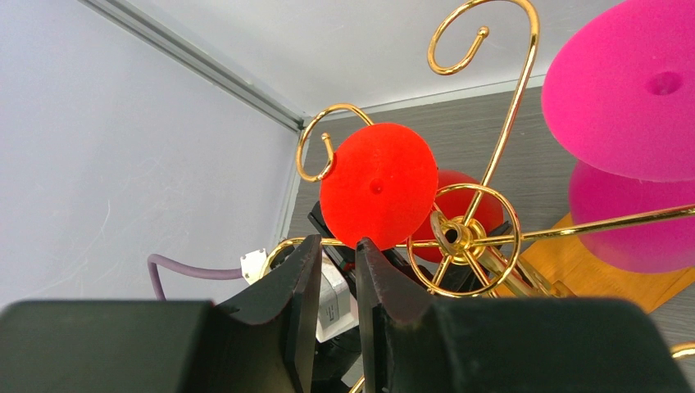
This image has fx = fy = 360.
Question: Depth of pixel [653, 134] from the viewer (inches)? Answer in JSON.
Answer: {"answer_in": 5}

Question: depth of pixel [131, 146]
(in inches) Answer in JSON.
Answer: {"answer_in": 23}

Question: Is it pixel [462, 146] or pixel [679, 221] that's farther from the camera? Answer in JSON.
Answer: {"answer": "pixel [462, 146]"}

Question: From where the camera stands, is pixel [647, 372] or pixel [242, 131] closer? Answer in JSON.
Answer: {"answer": "pixel [647, 372]"}

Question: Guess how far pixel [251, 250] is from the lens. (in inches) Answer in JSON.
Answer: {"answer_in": 30}

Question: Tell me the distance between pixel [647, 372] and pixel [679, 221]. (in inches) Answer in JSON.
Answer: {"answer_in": 8}

